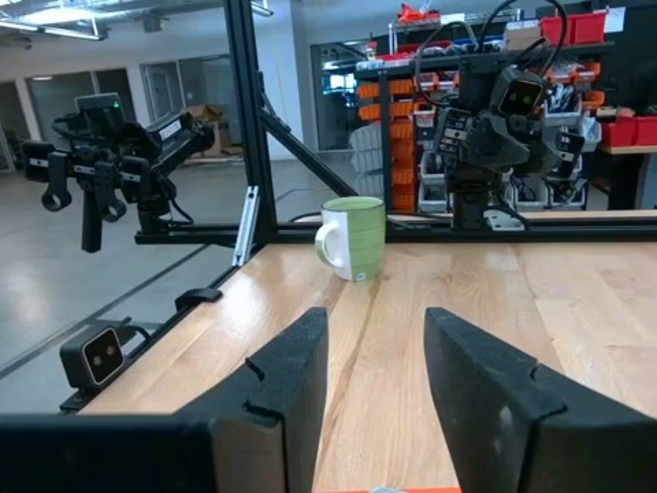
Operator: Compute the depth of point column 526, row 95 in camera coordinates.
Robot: 53.5 cm
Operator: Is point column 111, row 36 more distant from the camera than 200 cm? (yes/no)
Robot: yes
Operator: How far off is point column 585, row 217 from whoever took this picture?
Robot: 74.9 cm
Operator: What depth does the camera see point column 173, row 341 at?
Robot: 49.5 cm
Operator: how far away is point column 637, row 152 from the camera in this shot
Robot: 191.7 cm
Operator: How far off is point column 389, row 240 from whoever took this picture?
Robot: 76.0 cm
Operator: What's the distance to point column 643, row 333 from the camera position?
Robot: 43.0 cm
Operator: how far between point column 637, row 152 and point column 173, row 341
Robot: 214.9 cm
